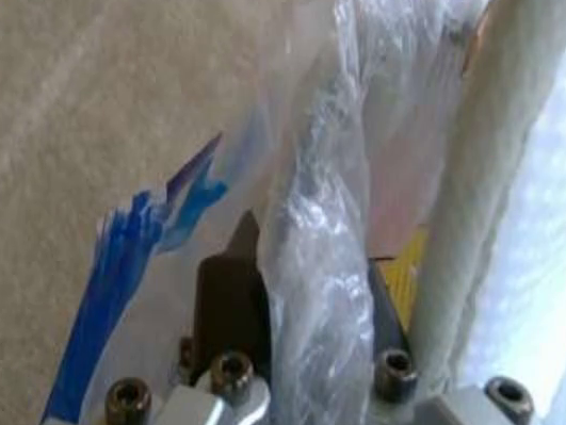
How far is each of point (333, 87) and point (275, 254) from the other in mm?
34

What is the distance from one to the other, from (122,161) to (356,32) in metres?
0.471

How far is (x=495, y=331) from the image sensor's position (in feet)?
0.366

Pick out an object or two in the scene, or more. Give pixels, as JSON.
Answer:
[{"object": "bag", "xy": [327, 216]}, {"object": "slipper", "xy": [542, 165]}]

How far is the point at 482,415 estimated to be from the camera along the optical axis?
8.4 centimetres

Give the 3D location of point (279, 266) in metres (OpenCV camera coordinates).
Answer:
(-0.001, 0.008, 0.106)

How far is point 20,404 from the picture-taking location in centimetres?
40.5

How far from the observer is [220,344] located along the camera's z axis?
4.16 inches

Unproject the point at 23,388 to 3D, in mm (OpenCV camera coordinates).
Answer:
(-219, 111, 411)

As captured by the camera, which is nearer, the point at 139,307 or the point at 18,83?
the point at 139,307

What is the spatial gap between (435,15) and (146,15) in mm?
588

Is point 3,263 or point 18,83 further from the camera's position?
point 18,83

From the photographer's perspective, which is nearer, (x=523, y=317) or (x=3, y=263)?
(x=523, y=317)

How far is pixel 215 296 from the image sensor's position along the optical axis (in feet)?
0.369

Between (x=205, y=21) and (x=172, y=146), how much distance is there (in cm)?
19.5

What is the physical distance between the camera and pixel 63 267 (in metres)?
0.473

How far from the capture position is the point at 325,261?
4.22 inches

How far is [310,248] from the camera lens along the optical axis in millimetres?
107
